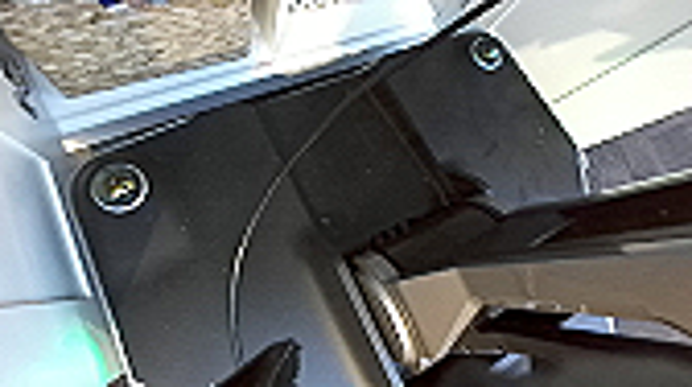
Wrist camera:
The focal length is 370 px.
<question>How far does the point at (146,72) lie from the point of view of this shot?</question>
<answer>The point at (146,72) sits about 0.588m away.</answer>
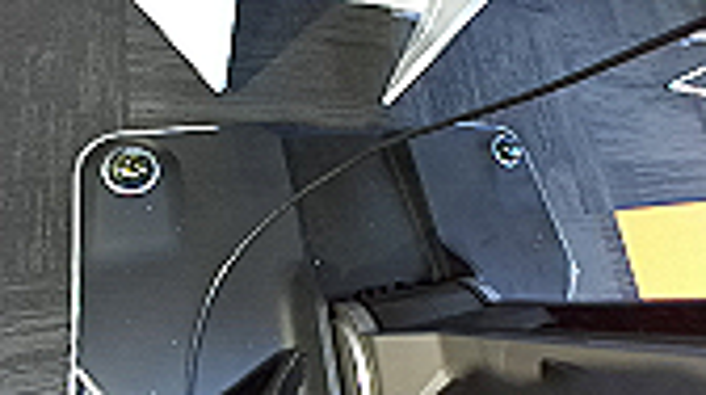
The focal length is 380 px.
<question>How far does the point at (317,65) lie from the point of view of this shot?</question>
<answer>The point at (317,65) sits about 0.861m away.</answer>
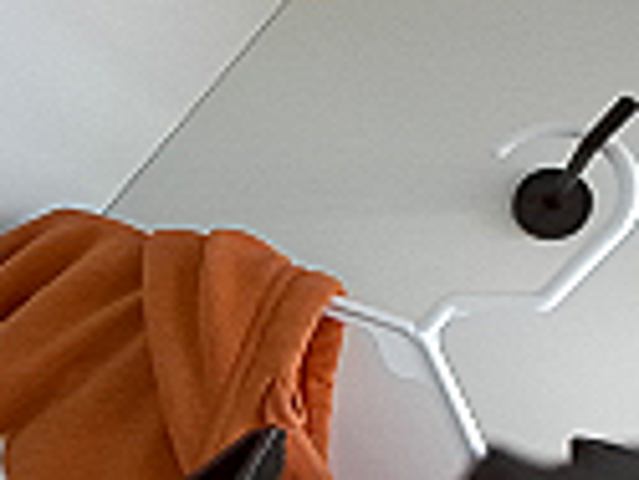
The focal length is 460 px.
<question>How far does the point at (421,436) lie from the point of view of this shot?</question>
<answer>The point at (421,436) sits about 0.299m away.</answer>
